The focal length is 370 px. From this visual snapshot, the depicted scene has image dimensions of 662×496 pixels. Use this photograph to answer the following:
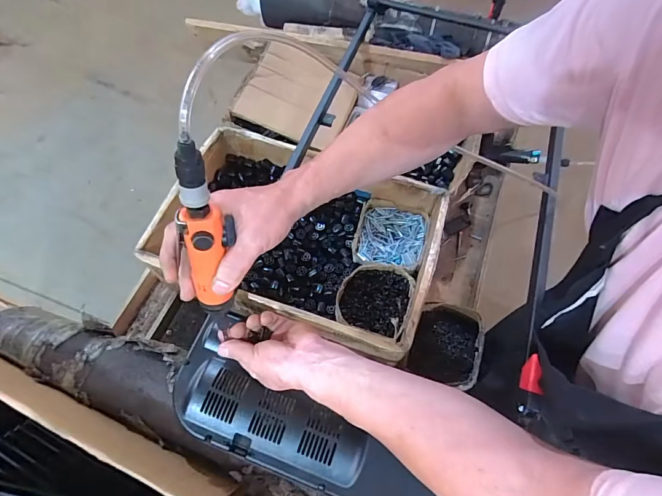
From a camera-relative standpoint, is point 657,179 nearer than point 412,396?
Yes

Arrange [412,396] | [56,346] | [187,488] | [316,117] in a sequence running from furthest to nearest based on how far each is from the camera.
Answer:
[316,117] > [56,346] > [187,488] > [412,396]

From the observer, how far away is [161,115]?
6.401ft

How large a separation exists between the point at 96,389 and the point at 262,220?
420mm

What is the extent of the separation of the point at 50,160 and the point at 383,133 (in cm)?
207.2

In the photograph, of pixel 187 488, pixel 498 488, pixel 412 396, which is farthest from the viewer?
pixel 187 488

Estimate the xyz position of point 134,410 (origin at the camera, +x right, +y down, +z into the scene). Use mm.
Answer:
(-292, 242, 554)

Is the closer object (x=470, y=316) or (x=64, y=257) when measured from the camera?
(x=470, y=316)

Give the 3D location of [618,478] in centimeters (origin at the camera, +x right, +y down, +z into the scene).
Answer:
(19.7, 15.8, 25.7)

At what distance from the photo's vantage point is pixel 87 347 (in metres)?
0.598

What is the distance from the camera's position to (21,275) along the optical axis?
157.7cm

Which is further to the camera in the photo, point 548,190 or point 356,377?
point 548,190

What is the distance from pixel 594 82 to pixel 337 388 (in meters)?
0.370

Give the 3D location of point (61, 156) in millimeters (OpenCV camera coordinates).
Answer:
(-1351, -459, 1863)

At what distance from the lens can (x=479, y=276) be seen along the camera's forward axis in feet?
2.920

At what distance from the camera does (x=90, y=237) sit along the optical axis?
165.4cm

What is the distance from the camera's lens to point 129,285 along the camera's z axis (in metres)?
1.637

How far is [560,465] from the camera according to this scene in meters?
0.306

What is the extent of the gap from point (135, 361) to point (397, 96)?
21.48 inches

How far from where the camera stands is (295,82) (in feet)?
3.072

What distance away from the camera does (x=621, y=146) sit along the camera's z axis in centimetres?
29.8

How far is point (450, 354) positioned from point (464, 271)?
231 mm

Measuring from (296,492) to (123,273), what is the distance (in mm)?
1447
